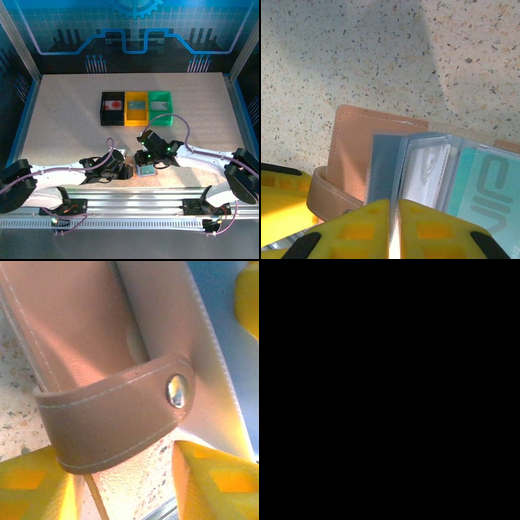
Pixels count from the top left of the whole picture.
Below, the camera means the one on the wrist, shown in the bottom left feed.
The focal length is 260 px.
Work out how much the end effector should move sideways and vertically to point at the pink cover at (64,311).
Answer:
1.9 cm to the left and 5.0 cm up
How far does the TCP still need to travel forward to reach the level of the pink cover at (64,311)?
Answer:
0.8 cm
